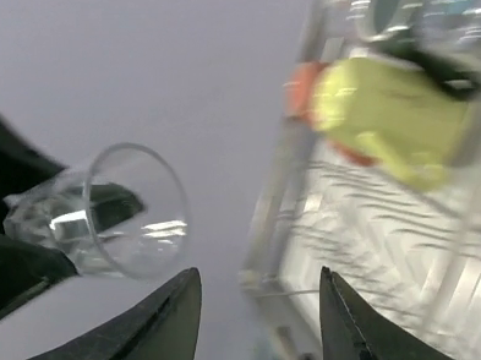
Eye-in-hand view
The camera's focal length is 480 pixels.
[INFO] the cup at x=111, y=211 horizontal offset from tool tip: left 7.7 cm
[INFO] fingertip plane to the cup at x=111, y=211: 7.5 cm
